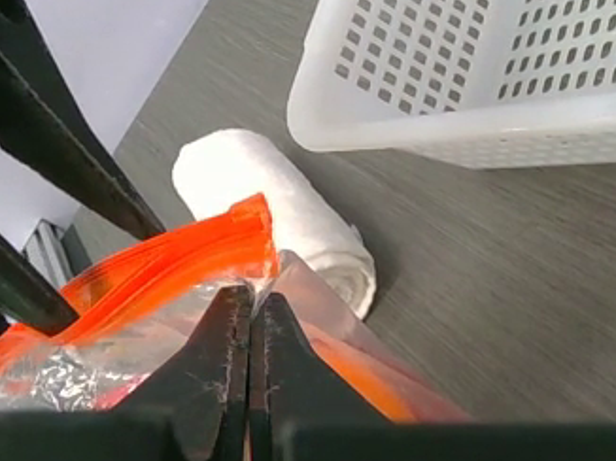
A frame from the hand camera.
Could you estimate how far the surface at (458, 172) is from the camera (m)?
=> 0.421
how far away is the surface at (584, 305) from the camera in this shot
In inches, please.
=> 13.2
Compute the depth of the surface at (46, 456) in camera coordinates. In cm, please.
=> 3.3
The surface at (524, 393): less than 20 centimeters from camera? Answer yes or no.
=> No.
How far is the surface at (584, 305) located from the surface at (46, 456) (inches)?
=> 13.0
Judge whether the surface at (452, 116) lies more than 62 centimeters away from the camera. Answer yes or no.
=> No.
